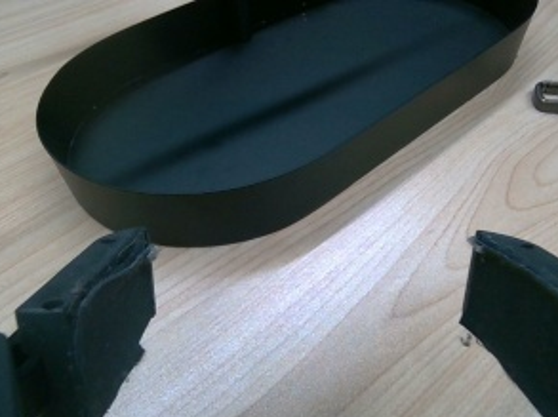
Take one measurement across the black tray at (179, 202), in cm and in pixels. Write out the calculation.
Actual size: about 18.6 cm
Opposite edges: (37, 123), (437, 123)
Size in pixels = 437 - 37 = 400 px
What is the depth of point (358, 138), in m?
0.166
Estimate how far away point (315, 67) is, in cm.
24.8
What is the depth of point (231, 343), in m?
0.141
